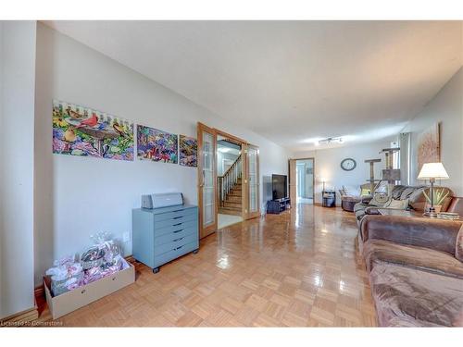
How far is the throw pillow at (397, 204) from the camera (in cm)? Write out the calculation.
Opposite edges: (384, 205), (408, 205)
Actual size: about 38.0 cm
Size in the image = 408 - 384 = 24 px
Focal length: about 170 px
Depth = focal length * actual size / size in the image = 170 * 38.0 / 24 = 269.2 cm
